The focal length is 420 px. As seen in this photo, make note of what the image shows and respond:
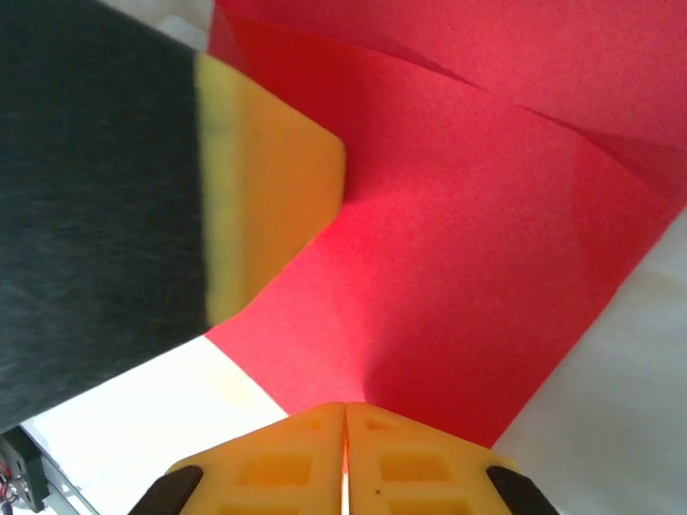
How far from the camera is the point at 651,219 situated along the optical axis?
0.061 meters

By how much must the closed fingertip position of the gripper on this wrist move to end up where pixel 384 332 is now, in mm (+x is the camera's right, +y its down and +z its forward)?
(8, -20, 0)

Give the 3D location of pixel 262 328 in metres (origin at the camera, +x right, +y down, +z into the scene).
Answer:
(-0.022, 0.018, 0.116)

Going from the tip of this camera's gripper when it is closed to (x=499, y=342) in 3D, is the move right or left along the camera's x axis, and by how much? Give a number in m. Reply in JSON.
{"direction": "right", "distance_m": 0.029}

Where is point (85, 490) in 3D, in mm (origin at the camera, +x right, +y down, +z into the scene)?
(-158, 140, 255)

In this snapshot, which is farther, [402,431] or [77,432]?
[77,432]

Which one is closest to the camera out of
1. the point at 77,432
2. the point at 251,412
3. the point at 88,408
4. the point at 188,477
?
the point at 188,477

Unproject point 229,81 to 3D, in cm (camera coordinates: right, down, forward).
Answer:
(-1.3, -2.0, 4.7)

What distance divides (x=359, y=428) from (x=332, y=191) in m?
0.044

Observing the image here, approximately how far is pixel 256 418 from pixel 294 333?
41mm

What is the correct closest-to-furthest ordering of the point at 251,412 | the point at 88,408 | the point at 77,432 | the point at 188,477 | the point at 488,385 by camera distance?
the point at 188,477 → the point at 488,385 → the point at 251,412 → the point at 88,408 → the point at 77,432

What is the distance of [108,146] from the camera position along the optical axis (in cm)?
4.1

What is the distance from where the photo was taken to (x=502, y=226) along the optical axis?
0.073 meters

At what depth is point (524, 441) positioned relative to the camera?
0.083m

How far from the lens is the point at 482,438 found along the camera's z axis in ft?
0.288

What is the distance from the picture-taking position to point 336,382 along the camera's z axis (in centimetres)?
10.7

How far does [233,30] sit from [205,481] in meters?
0.088

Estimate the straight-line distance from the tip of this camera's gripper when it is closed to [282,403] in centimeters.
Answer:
3.4

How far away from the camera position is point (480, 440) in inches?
3.47

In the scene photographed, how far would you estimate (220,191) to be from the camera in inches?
1.92

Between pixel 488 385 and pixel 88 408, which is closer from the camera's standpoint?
pixel 488 385

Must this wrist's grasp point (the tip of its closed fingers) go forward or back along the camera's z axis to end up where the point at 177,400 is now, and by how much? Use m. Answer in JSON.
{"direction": "forward", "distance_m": 0.062}

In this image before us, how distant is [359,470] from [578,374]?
1.65 inches

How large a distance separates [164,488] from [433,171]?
2.60 inches

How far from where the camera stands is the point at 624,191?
0.062 meters

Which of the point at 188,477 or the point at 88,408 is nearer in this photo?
the point at 188,477

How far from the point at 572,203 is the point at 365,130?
0.039 metres
